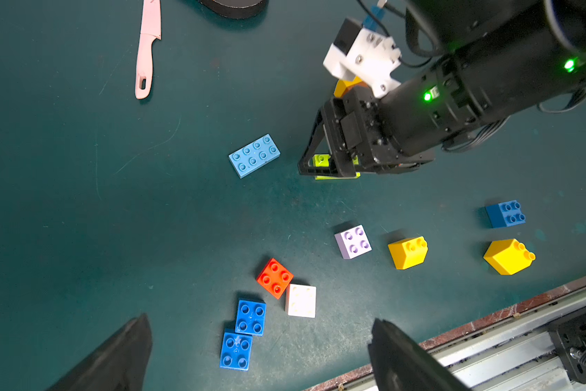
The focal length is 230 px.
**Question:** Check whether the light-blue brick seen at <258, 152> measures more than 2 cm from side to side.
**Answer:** yes

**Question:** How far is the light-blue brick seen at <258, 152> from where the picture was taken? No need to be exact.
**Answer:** 31 cm

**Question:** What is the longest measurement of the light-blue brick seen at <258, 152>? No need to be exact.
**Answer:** 6 cm

